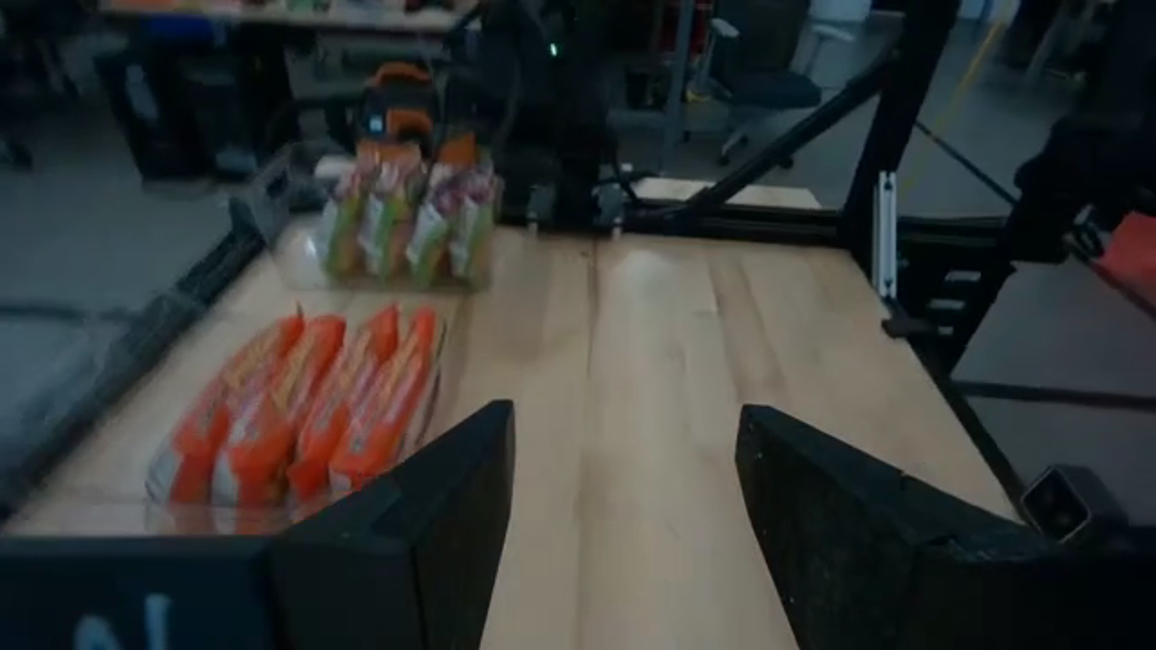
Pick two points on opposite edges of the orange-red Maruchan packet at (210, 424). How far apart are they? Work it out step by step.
True span ≈ 12.3 cm
Edges: (168, 500), (264, 331)
Span in the image = √((264 - 168)² + (500 - 331)²) = 194 px
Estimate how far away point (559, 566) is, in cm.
39.6
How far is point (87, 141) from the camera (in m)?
3.077
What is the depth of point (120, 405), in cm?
48.3
